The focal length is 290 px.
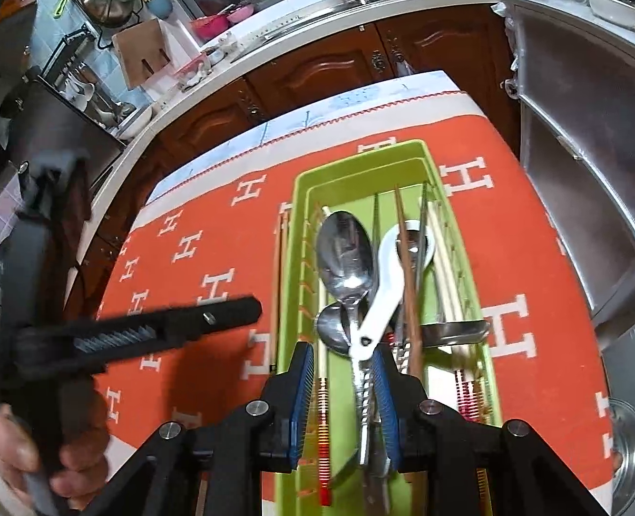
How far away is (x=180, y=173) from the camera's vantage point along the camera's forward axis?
0.585 m

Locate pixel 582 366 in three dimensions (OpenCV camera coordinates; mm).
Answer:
(163, 64, 115)

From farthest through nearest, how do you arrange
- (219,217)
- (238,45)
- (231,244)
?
(238,45), (219,217), (231,244)

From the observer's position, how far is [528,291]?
0.160 meters

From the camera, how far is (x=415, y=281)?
18.1 centimetres

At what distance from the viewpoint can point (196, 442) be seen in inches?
2.60

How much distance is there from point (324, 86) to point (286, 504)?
2.765 feet

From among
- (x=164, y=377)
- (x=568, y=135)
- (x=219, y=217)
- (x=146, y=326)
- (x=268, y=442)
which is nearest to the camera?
(x=268, y=442)

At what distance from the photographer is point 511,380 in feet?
0.447

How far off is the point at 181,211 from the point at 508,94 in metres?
0.907

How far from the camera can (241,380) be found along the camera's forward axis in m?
0.221

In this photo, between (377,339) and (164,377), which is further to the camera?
(164,377)

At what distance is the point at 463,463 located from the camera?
0.163ft

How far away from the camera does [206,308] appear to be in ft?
0.492

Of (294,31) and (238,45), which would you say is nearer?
(294,31)

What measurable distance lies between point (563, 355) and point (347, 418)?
5.81 inches

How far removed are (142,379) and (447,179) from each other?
1.287 feet

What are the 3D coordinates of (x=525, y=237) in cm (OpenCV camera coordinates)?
(15.6, -1.9, 18.1)

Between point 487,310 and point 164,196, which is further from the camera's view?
point 164,196

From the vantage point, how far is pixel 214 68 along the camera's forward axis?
86.1 centimetres

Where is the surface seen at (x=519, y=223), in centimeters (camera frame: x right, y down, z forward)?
(15.6, -3.0, 18.9)

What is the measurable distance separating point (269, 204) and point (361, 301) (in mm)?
193

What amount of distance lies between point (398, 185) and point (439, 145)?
78 millimetres
